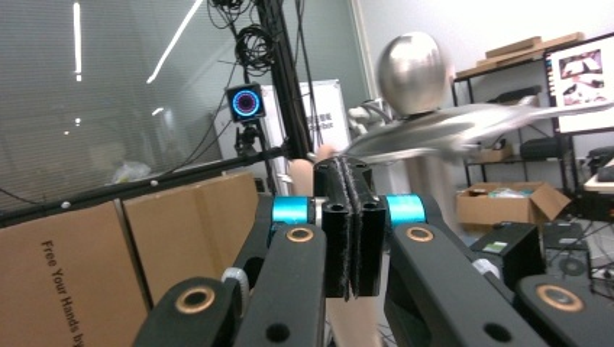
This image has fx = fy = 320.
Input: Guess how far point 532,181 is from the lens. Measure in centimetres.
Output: 250.7
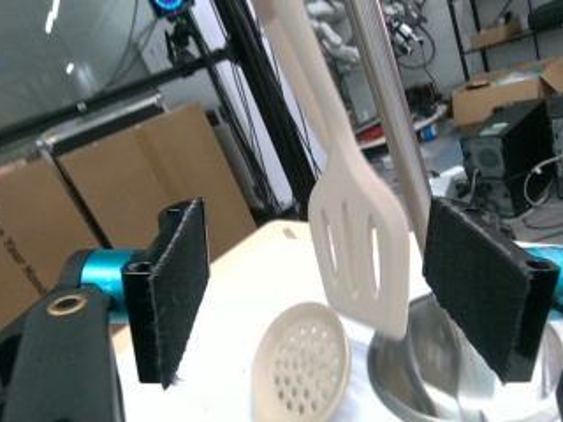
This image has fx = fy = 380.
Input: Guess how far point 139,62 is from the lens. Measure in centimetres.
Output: 261.6
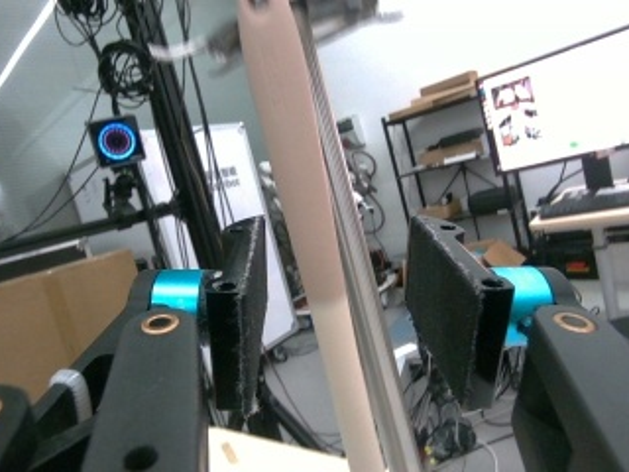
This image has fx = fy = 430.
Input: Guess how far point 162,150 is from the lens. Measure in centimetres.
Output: 134.1
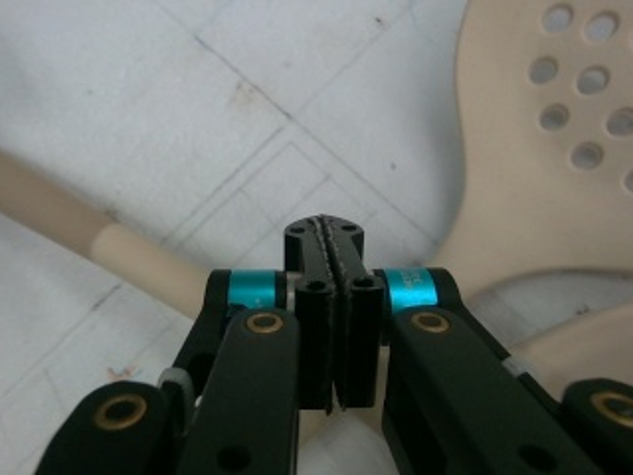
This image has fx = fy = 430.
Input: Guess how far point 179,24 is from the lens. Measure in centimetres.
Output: 17.6
